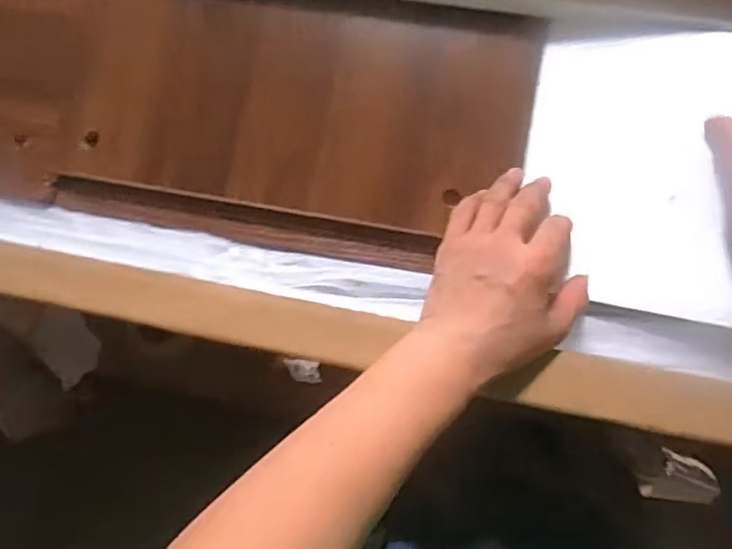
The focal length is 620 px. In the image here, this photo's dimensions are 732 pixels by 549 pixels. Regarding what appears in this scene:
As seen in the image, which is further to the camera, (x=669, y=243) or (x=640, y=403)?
(x=669, y=243)

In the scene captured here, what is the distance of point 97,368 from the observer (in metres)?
1.188

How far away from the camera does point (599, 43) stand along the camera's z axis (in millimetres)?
444

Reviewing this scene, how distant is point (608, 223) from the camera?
0.429m

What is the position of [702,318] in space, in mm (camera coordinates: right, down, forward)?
(226, 29, 407)

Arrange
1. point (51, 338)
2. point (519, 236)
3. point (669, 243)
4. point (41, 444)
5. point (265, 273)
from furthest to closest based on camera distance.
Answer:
1. point (41, 444)
2. point (51, 338)
3. point (265, 273)
4. point (669, 243)
5. point (519, 236)

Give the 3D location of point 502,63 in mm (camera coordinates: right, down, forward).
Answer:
(102, -158, 455)

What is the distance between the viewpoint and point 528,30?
1.484 ft

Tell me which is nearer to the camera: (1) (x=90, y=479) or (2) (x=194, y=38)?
(2) (x=194, y=38)

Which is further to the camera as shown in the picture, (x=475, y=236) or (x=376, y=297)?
(x=376, y=297)

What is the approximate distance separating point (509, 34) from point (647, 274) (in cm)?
20.3

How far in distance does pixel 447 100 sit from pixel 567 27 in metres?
0.101

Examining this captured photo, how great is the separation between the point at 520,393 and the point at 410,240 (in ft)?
0.469

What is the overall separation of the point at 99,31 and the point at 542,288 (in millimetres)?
397

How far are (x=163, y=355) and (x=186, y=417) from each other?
5.69 inches

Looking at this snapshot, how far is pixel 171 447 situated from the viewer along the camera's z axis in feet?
4.181

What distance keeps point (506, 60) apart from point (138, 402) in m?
1.049

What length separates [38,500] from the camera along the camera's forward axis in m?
1.276

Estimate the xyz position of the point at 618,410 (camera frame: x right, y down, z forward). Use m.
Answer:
(0.157, 0.084, 0.380)

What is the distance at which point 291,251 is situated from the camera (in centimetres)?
48.0

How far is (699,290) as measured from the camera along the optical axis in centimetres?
41.0

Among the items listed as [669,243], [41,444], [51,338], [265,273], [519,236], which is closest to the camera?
[519,236]

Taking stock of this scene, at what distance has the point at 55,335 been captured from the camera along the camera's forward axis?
3.708 ft
